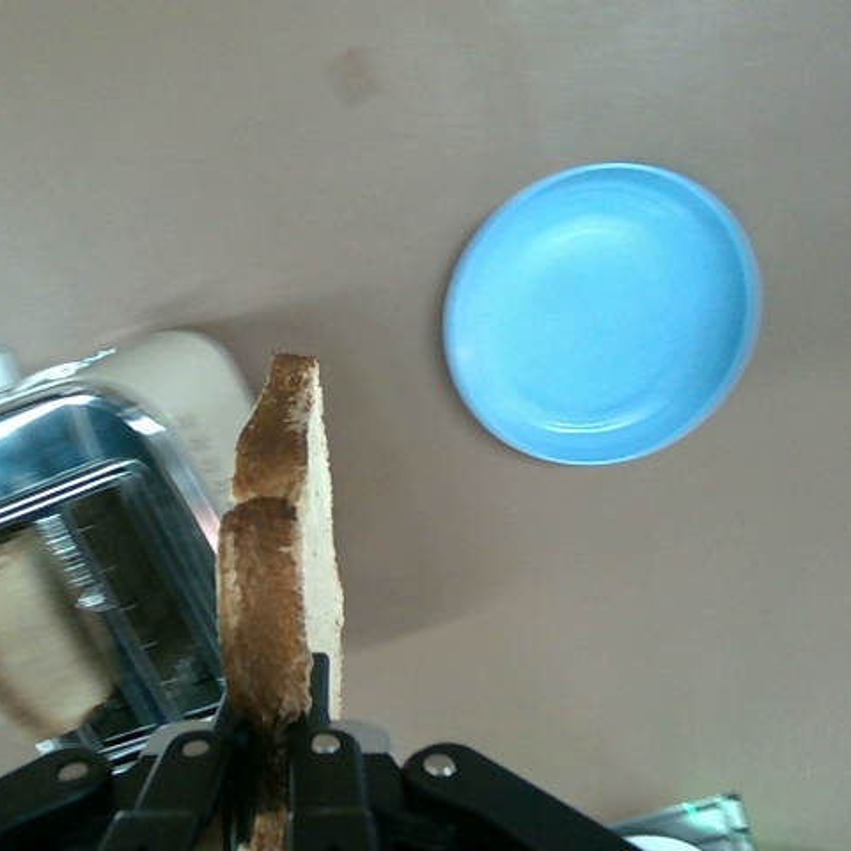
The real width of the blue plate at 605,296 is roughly 20 centimetres.
